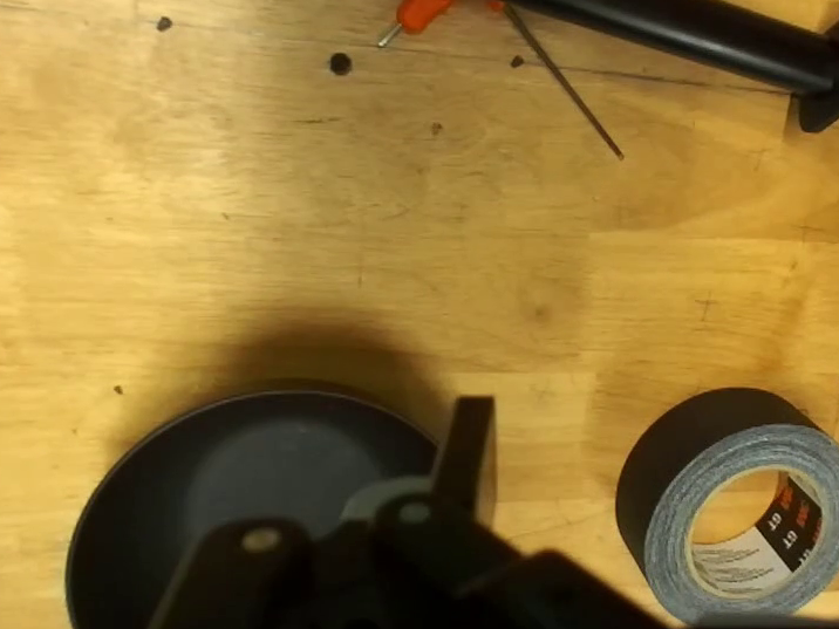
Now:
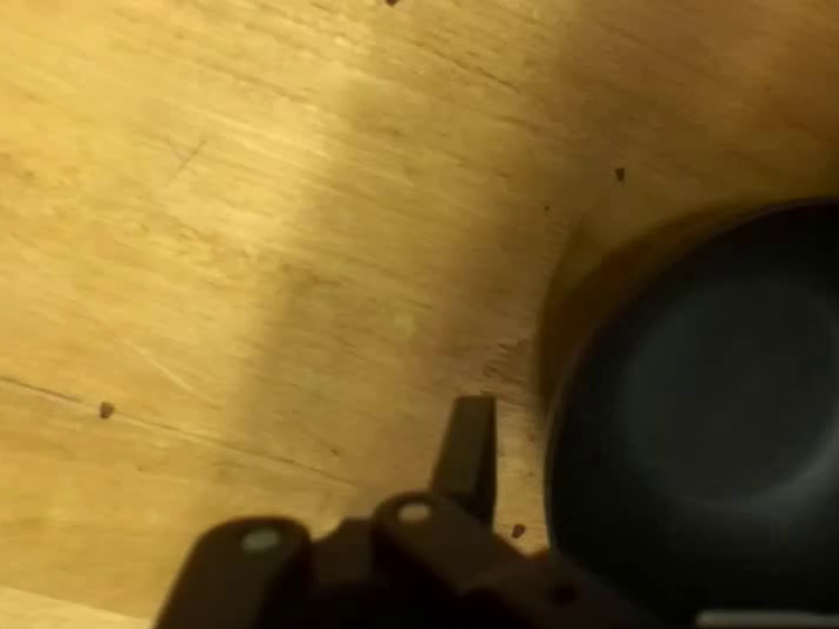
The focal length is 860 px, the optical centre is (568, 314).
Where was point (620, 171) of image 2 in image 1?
[117, 388]
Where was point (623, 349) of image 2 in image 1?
[172, 510]
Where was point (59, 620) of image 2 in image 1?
out of view
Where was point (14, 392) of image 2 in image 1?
out of view
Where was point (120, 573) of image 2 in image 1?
out of view
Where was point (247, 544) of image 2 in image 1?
on the gripper
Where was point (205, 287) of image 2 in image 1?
out of view
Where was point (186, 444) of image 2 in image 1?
out of view
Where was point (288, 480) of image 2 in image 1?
out of view
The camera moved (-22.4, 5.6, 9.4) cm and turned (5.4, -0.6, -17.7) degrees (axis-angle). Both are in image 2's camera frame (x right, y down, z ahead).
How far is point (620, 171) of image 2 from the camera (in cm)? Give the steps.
Match in image 1: (117, 388)
Lens distortion: small
With the camera's turn undone = (117, 388) rotated by (-5.4, 0.6, 17.7) degrees = (113, 329)
Parallax in x = 113 - 620 = -507 px
Pixels from centre = 113 - 568 = -455 px
Depth = (focal length * move right - pixels from centre * move ahead) / parallax = (860 * (-22.4) - (-455) * 9.4) / (-507) = (-19264 - (-4277)) / (-507) = -14987 / (-507) = 29.6 cm
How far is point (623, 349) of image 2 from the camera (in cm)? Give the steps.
Match in image 1: (172, 510)
Lens distortion: small
With the camera's turn undone = (172, 510) rotated by (-5.4, 0.6, 17.7) degrees = (121, 463)
Parallax in x = 121 - 623 = -502 px
Pixels from centre = 121 - 568 = -447 px
Depth = (focal length * move right - pixels from centre * move ahead) / parallax = (860 * (-22.4) - (-447) * 9.4) / (-502) = (-19264 - (-4201.8)) / (-502) = -15062.2 / (-502) = 30.0 cm
